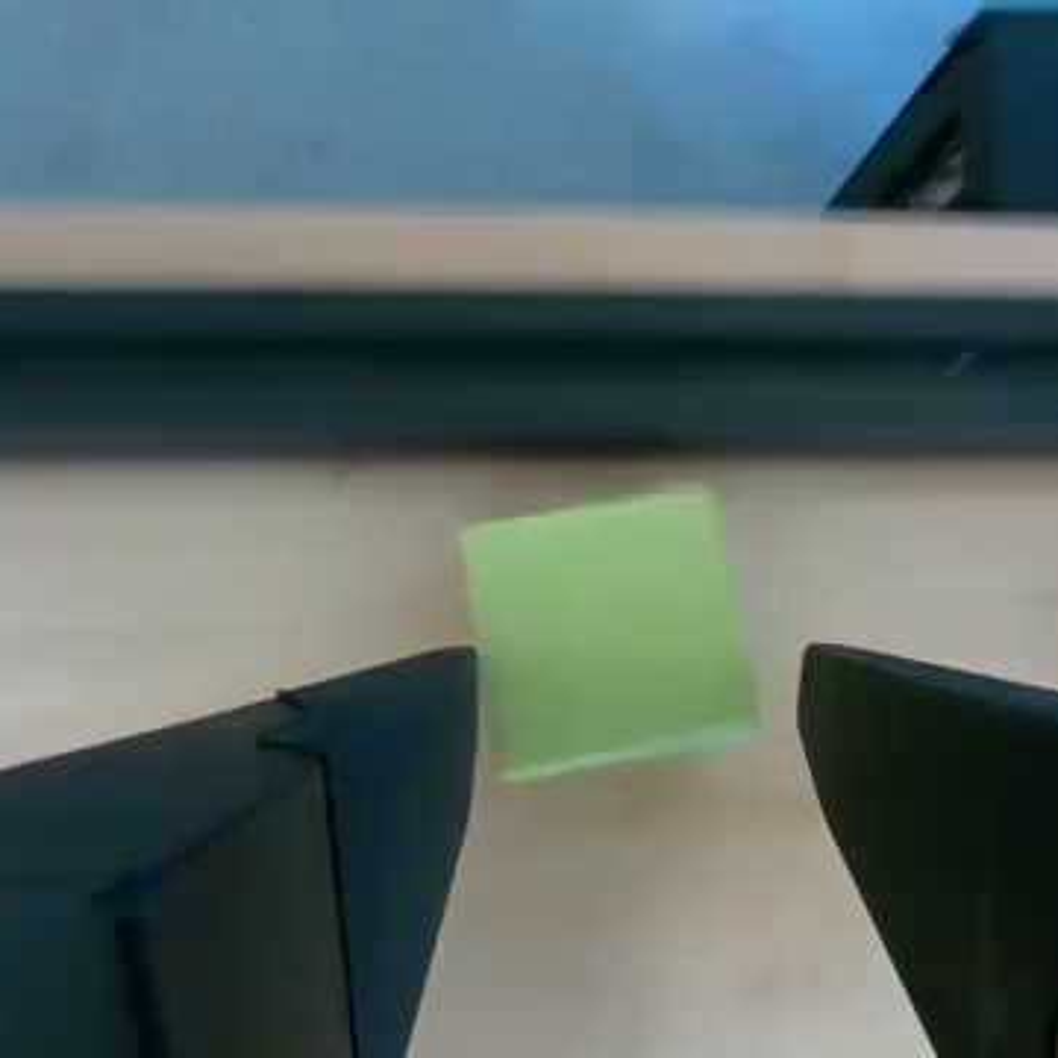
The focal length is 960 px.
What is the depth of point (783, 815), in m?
0.143
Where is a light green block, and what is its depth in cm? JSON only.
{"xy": [606, 630], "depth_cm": 11.0}
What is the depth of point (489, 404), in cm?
13.3
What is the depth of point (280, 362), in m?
0.132
